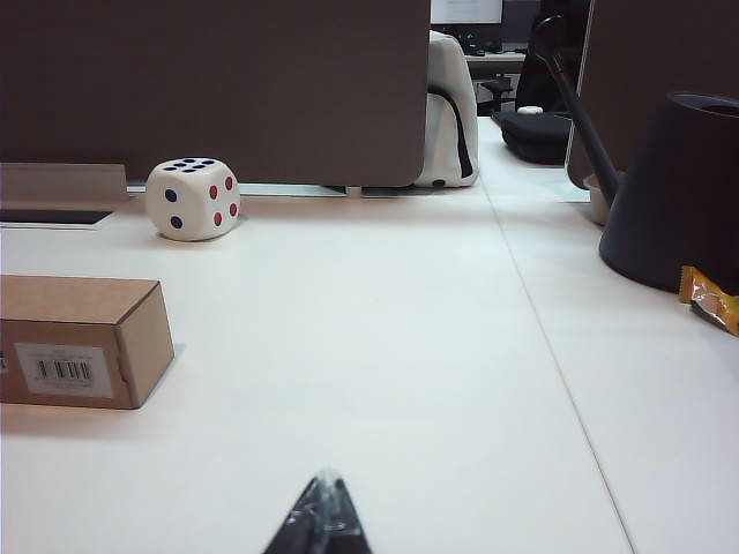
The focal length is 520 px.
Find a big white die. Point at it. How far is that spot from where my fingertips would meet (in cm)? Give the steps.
Where the fingertips would meet: pixel (327, 479), depth ≈ 9.6 cm
Big white die: pixel (191, 199), depth ≈ 59.7 cm
Forward = object depth - fingertip depth = 59.7 - 9.6 = 50.1 cm
Right of the fingertips ≈ -20.1 cm
Down from the fingertips ≈ -12.4 cm
Straight-line distance = √(forward² + right² + down²) = √(50.1² + (-20.1)² + (-12.4)²) = 55.4 cm
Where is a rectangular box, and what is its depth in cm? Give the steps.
Position in the image: (86, 341)
Opposite edges: (84, 406), (87, 279)
Apparent span = √((87 - 84)² + (406 - 279)²) = 127 px
Actual span ≈ 9.0 cm
Depth = focal length · actual span / apparent span = 520 · 9.0 / 127 = 36.9 cm
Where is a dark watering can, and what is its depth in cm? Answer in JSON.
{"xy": [673, 218], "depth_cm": 50.1}
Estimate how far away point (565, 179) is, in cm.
87.4
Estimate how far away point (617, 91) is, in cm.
68.5
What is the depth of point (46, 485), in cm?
30.0
